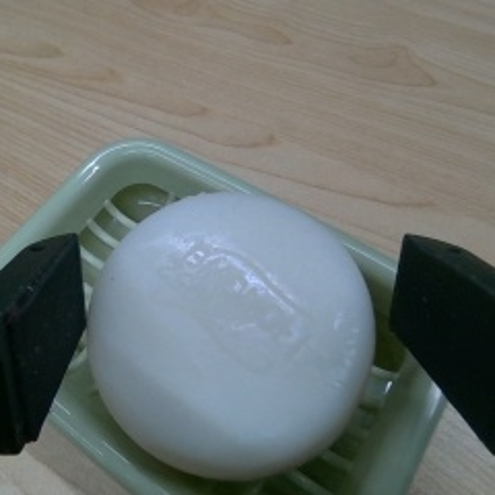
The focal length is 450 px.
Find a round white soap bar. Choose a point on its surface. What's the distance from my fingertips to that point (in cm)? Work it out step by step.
Where the fingertips would meet: at (236, 273), depth ≈ 11.2 cm
Round white soap bar: at (229, 335), depth ≈ 9.3 cm
Forward = object depth - fingertip depth = 9.3 - 11.2 = -1.9 cm
Right of the fingertips ≈ -0.3 cm
Down from the fingertips ≈ 1.2 cm
Total distance = √(forward² + right² + down²) = √((-1.9)² + (-0.3)² + 1.2²) = 2.3 cm
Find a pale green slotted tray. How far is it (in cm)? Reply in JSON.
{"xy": [139, 174], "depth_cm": 14.9}
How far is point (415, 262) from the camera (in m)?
0.089
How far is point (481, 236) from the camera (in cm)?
15.9
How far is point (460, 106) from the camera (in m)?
0.187
